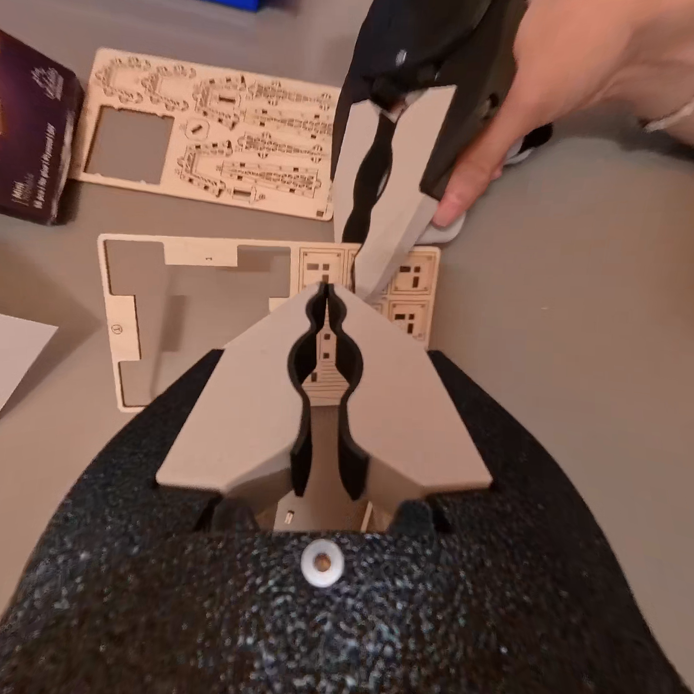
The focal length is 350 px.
(1) Let me know the depth of the surface at [346, 585].
Solution: Depth: 51 mm.
(2) How far off is the surface at [4, 464] from whoever took this picture?
Solution: Somewhere near 190 mm.
(3) What's the distance from my viewpoint to the surface at [279, 426]?
Solution: I'd say 76 mm.
